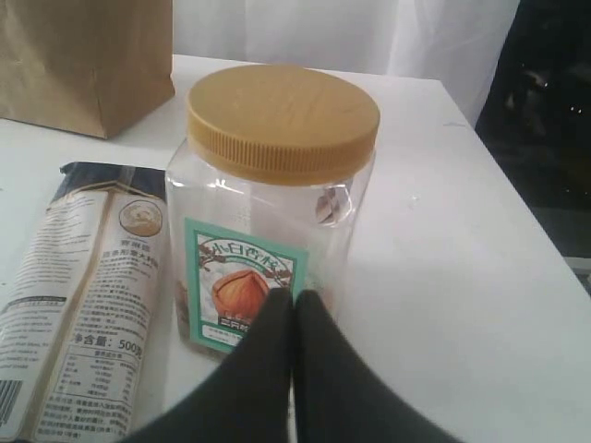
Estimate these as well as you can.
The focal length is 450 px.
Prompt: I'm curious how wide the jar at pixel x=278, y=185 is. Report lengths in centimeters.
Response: Best guess: 9.0 centimeters.

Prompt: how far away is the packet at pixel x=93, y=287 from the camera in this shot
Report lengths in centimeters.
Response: About 27.9 centimeters.

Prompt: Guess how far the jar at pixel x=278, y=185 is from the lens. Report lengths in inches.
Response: 7.1 inches or so.

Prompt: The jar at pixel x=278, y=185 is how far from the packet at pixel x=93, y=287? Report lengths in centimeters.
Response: 16.3 centimeters or so.

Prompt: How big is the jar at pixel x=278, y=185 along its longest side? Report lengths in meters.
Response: Best guess, 0.164 meters.

